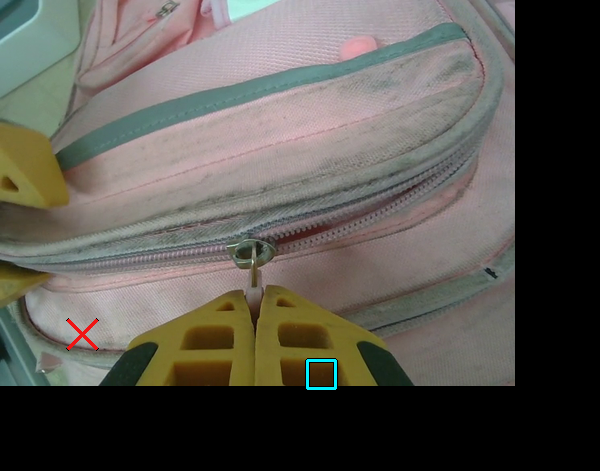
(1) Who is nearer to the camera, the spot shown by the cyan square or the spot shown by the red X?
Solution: The spot shown by the cyan square
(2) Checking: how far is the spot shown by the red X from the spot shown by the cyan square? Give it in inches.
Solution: ~4.4 inches
